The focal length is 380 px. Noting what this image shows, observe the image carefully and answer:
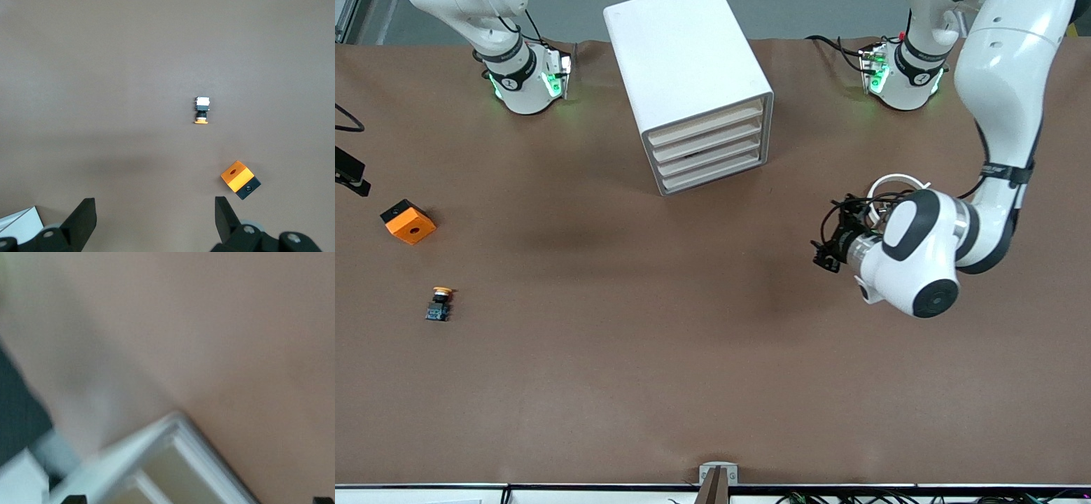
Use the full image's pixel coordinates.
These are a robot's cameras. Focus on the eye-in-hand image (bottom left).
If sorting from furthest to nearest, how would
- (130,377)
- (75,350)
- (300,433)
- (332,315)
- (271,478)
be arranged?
(75,350) → (130,377) → (271,478) → (300,433) → (332,315)

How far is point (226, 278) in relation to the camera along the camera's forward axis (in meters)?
0.302

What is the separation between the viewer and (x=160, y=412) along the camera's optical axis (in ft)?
1.652

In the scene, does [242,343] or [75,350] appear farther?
[75,350]

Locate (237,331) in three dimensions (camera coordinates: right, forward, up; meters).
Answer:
(0.061, 0.328, 0.041)

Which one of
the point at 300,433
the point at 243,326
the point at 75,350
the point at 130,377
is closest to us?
the point at 243,326

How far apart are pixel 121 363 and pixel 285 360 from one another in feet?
0.801

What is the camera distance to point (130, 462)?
411 millimetres

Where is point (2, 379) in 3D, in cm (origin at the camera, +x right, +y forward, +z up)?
(-32.9, 82.4, -0.3)

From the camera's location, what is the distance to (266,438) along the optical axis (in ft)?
1.265

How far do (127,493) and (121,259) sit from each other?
239 mm

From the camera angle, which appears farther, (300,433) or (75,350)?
(75,350)

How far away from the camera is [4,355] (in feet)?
2.554

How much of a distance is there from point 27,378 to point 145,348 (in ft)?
1.341

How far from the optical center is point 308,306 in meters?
0.264

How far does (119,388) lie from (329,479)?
0.302 m

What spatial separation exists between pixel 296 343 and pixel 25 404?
68.6cm

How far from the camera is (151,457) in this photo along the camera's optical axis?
0.432 meters

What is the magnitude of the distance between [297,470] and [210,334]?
170 millimetres

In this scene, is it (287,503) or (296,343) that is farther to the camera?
(287,503)

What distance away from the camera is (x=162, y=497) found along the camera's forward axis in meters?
0.421

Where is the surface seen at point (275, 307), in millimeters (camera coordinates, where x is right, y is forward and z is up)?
(83, 286, 54)

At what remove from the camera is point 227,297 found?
314 mm
